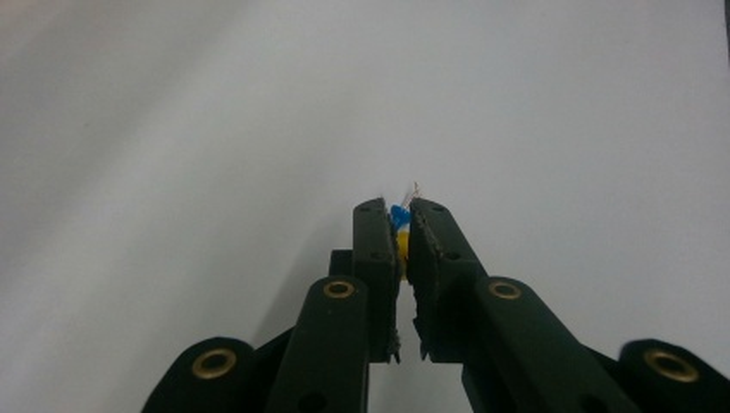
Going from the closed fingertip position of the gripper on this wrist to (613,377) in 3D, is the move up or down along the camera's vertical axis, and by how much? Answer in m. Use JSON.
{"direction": "down", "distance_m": 0.019}

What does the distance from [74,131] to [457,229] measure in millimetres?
155

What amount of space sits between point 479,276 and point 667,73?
190 millimetres

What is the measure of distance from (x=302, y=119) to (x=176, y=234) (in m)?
0.07

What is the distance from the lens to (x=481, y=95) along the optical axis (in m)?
0.17

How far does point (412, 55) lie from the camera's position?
0.18 m

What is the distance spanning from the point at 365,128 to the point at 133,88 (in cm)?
10.2

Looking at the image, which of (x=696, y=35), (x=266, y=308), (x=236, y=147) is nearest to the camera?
(x=266, y=308)

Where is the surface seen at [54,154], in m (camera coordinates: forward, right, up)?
(0.144, -0.121, 0.021)

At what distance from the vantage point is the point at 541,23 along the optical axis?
0.653ft

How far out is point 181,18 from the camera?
0.595 feet

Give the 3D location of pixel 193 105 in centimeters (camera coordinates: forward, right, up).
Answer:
(15.9, -7.3, 4.3)

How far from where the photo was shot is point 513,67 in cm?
18.3

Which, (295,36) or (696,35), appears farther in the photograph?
(696,35)

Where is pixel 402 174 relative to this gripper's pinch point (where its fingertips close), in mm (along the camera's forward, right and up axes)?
(38, 5, 20)

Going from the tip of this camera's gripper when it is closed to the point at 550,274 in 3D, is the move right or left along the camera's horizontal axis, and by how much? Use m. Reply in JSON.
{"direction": "right", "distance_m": 0.059}

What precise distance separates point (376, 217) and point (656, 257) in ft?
0.40

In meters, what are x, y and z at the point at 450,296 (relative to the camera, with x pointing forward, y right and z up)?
(0.078, 0.018, -0.019)

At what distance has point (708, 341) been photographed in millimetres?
131

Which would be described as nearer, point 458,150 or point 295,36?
point 458,150

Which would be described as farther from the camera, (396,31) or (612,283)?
(396,31)

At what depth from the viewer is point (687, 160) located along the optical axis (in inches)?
6.53

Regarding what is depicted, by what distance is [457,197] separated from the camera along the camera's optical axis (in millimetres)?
149

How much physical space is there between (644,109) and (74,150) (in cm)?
25.1

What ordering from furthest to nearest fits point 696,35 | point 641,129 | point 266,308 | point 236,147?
point 696,35, point 641,129, point 236,147, point 266,308

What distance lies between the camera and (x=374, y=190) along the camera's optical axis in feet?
0.48

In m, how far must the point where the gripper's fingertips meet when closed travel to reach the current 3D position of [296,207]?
0.05
